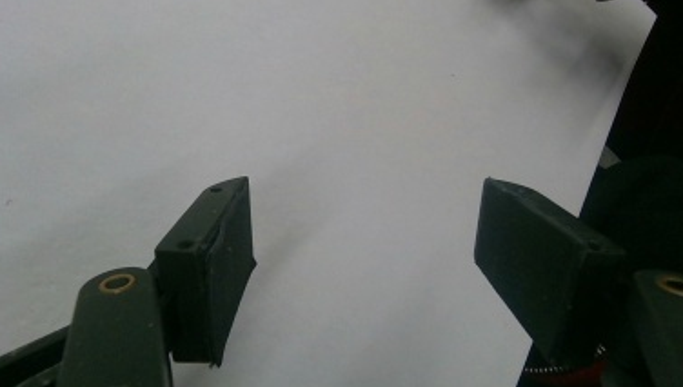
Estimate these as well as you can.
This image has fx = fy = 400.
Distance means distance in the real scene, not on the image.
<question>From the point at [534, 137], how far is the point at [237, 347]?</question>
<answer>22.6 centimeters</answer>
<question>The point at [237, 347] — depth?</question>
<answer>13.1 centimeters</answer>
<question>is the point at [534, 137] behind the point at [596, 124] depth-wise
True or false?</question>
<answer>false</answer>
<question>What's the depth of the point at [436, 344] in this frame?</question>
<answer>16.5 centimeters</answer>
<question>How far from the camera would you say the point at [64, 226] is?</question>
<answer>12.4 centimeters</answer>
